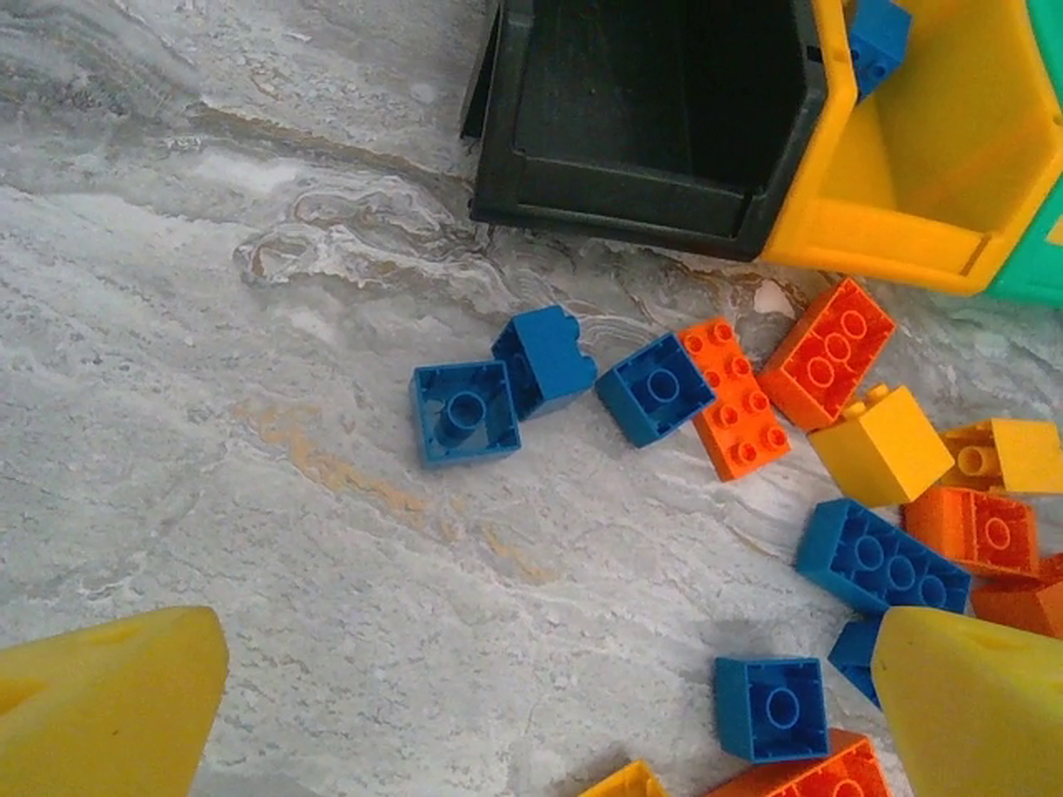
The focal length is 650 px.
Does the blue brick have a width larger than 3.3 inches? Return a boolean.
false
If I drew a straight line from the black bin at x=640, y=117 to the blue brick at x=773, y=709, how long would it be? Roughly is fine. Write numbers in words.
ten inches
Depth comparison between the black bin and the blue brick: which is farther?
the black bin
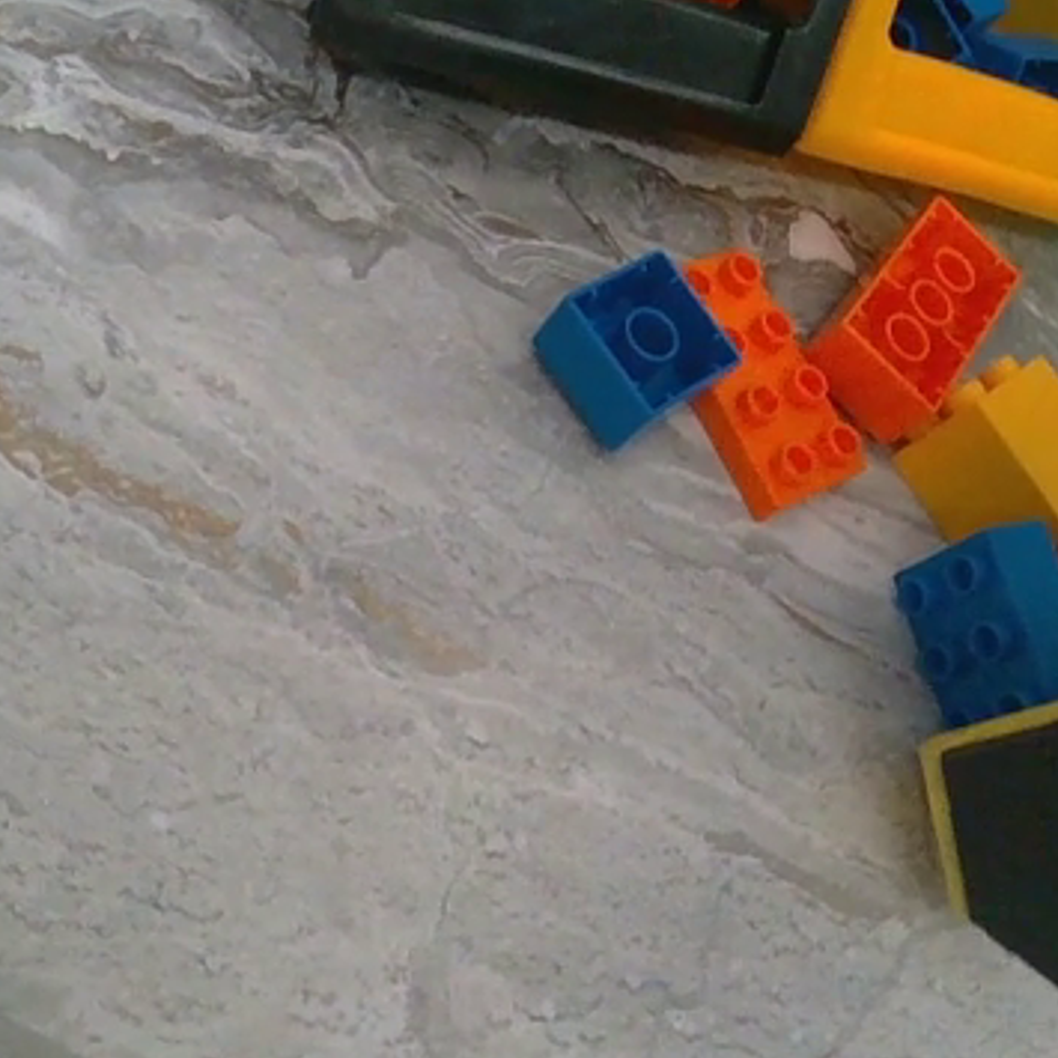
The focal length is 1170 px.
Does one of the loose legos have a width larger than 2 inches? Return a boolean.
false
